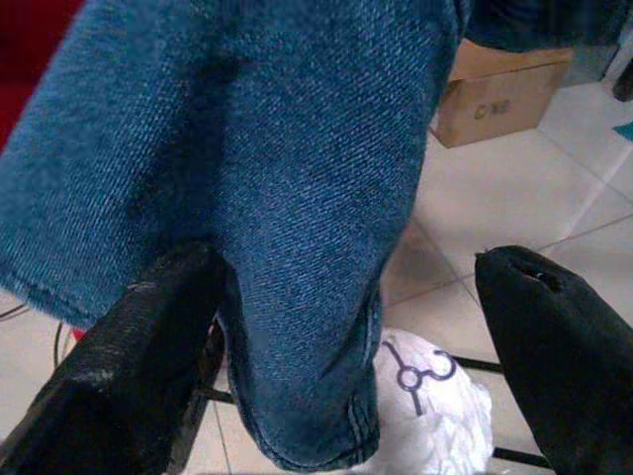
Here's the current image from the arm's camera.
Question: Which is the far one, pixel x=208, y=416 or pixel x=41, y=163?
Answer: Pixel x=208, y=416

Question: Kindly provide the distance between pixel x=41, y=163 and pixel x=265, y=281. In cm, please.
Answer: Approx. 5.3 centimetres

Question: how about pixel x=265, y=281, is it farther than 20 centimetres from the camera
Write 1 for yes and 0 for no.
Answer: 0

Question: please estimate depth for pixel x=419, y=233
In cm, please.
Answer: Approx. 88.0 centimetres

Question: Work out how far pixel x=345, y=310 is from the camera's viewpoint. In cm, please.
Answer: Approx. 9.3 centimetres

